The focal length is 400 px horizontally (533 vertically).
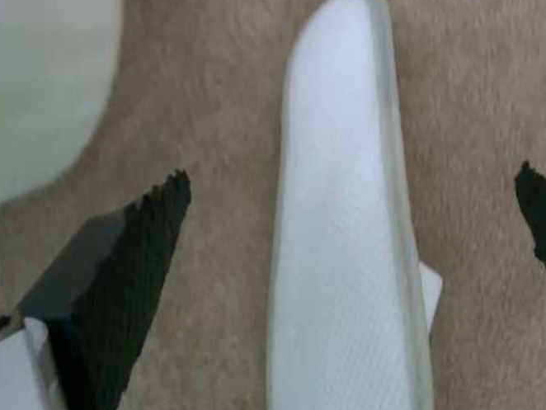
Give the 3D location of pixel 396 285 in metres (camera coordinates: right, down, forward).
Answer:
(0.058, 0.028, 0.184)

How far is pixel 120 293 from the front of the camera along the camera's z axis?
89 mm

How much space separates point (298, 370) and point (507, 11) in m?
0.216

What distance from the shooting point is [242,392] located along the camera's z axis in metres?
0.269

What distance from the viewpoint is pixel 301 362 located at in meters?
0.224

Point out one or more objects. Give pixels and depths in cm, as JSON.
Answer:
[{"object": "slipper", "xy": [347, 287], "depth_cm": 20.5}]

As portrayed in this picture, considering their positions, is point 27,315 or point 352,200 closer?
point 27,315

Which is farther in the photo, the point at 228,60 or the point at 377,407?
the point at 228,60

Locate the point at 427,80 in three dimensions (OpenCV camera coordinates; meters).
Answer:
(0.104, -0.063, 0.258)

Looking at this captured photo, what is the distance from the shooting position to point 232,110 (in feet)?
1.029

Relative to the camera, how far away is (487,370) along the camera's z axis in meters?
0.218

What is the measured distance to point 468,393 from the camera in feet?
0.725

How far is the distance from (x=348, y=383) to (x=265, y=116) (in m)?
0.159

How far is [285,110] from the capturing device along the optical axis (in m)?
0.275

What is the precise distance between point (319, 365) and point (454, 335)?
8.3cm

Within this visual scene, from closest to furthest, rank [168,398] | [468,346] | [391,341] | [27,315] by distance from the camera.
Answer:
[27,315] → [391,341] → [468,346] → [168,398]

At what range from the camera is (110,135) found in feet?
1.184

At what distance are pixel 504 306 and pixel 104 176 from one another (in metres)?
0.311
